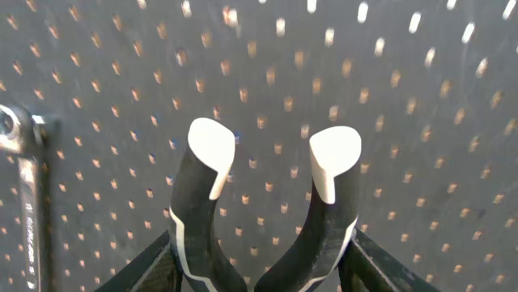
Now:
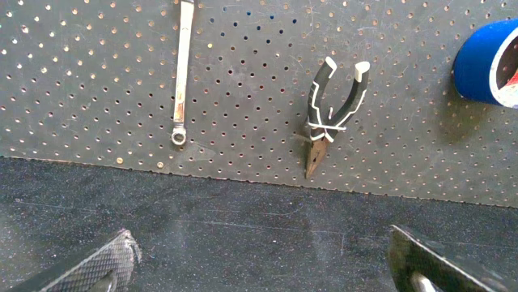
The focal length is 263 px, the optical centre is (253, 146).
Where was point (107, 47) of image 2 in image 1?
out of view
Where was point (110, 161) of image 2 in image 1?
out of view
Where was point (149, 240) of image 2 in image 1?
out of view
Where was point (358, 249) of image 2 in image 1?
out of view
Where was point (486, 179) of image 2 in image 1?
out of view
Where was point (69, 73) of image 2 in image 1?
out of view
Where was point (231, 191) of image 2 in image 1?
out of view
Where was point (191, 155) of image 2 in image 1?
out of view
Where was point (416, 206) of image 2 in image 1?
out of view
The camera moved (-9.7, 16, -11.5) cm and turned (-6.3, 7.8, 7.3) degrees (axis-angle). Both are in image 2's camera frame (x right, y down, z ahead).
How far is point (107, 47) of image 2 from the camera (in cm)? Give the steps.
Match in image 1: out of view, so can't triangulate
Depth by eye ≈ 30.2 cm
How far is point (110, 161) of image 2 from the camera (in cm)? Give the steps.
Match in image 1: out of view, so can't triangulate
Depth by eye ≈ 35.9 cm
